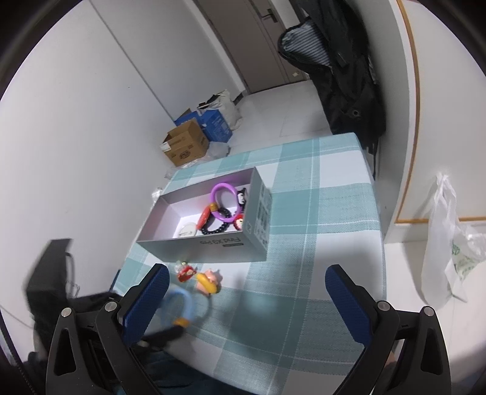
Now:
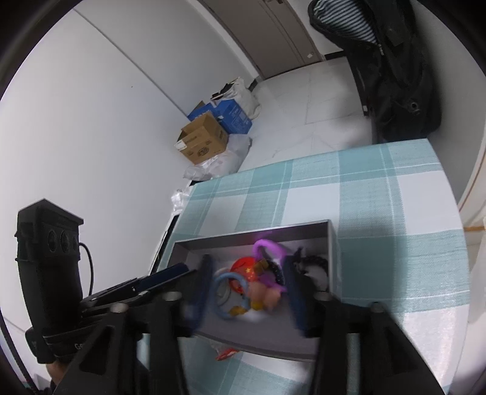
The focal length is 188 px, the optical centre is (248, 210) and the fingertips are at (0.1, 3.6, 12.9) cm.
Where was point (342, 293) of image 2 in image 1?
[271, 222]
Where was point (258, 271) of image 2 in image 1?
[212, 209]
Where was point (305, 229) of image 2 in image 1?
[241, 175]
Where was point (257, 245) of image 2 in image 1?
[214, 189]
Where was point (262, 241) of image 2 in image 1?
[217, 184]
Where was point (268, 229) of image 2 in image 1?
[220, 176]
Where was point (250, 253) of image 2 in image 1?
[210, 202]
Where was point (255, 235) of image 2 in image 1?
[213, 182]
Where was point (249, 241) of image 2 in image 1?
[209, 189]
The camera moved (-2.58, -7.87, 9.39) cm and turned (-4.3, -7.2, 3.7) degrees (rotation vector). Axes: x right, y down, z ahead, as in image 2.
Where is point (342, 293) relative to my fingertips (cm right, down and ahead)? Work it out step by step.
In image 1: (271, 222)
Lens distortion: too large to triangulate
Depth by eye ≈ 14.2 cm
Right of the camera ≈ 8.5 cm
Down from the camera ≈ 7.4 cm
From the fingertips = (right, down, depth) − fingertips = (8.5, 7.4, 14.2) − (0.1, 3.6, 12.9) = (8.4, 3.8, 1.3) cm
Would closing now pinch that exact spot? no
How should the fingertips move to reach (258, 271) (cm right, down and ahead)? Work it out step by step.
In image 1: (212, 209)
Lens distortion: small
With the camera's turn undone = (212, 209) rotated by (4.3, 7.2, -3.7) degrees = (236, 197)
Shift in y = 197 − 271 = -74 px
Pixels from centre = 197 − 210 = -13 px
Depth = (focal length × move down − pixels from centre × move ahead) ÷ shift = (188 × (-7.87) − (-13) × 9.39) ÷ (-74) = (-1479.56 − (-122.07)) ÷ (-74) = -1357.49 ÷ (-74) = 18.3 cm
Right of the camera ≈ 1.1 cm
Down from the camera ≈ 6.2 cm
From the fingertips = (right, down, depth) − fingertips = (1.1, 6.2, 18.3) − (0.1, 3.6, 12.9) = (1.0, 2.6, 5.4) cm
Would closing now pinch that exact spot? no
